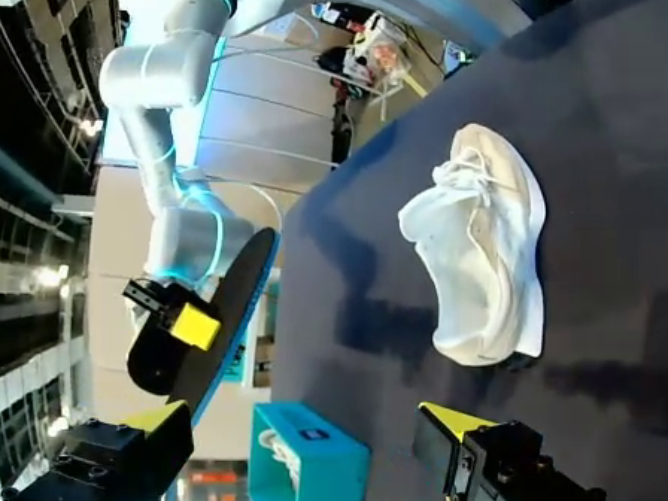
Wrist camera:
the spot at pixel x=285, y=166 distance to camera: 96.7 in
real distance the insole located at x=230, y=298 to the spot at pixel x=445, y=403: 13.0 in
the insole located at x=230, y=298 distance from viewpoint: 8.2 in
range to the spot at pixel x=327, y=170: 103.5 in
